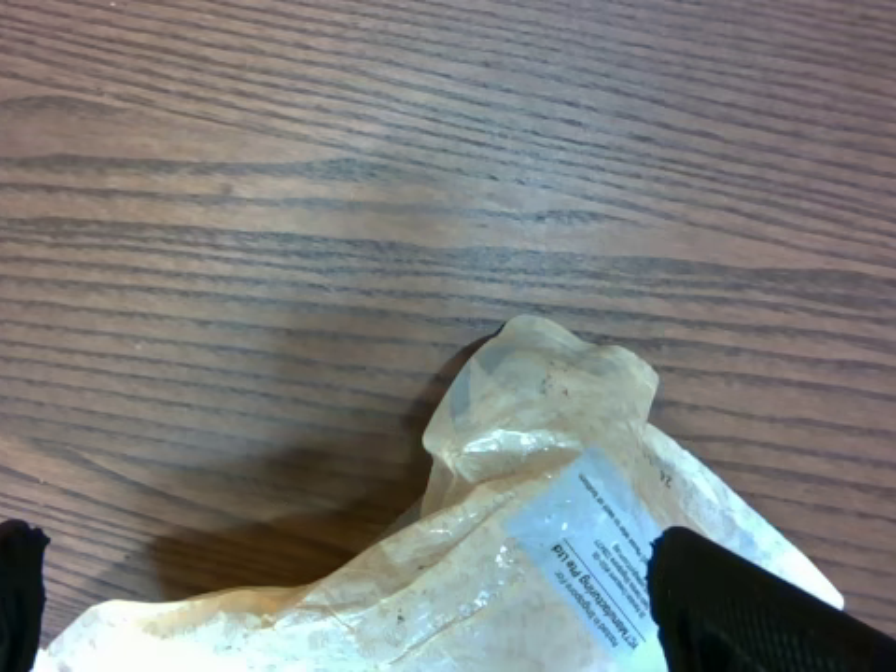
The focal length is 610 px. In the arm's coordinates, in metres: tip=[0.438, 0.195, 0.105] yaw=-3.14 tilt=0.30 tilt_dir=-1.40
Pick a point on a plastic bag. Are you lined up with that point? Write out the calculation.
Plastic bag: pixel (501, 587)
Going straight down, the gripper lands at: (378, 395)
Gap right in the image ≈ 0.033 m
Gap up in the image ≈ -0.035 m
Image right, in the arm's axes = (cos(yaw), sin(yaw)) = (cos(-3.14), sin(-3.14)) = (-1.000, -0.002)
Image up, in the arm's axes = (-sin(yaw), cos(yaw)) = (0.002, -1.000)
Move = gap right * image right + gap up * image up = 0.033 * (-1.000, -0.002) + (-0.035) * (0.002, -1.000) = (-0.033, 0.035) m
New position = tip + move = (0.438, 0.195) + (-0.033, 0.035) = (0.405, 0.230) m
Length of the move = sqrt((-0.033)^2 + 0.035^2) = 0.048 m
Lined up (within 0.02 m)? 0.048 >= 0.02, so no
